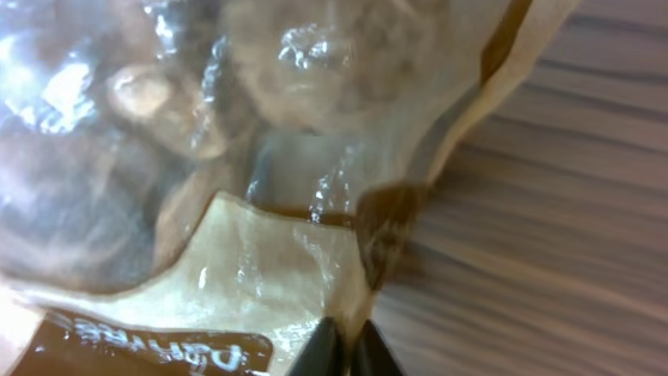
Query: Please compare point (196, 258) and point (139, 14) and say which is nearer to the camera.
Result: Point (139, 14)
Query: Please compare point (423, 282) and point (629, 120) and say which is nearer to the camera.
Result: Point (629, 120)
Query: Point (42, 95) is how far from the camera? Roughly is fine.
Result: About 12 centimetres
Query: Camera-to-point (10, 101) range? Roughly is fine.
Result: About 12 centimetres
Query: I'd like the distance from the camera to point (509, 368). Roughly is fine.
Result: About 13 centimetres
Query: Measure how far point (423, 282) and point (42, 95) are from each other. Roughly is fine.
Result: About 13 centimetres
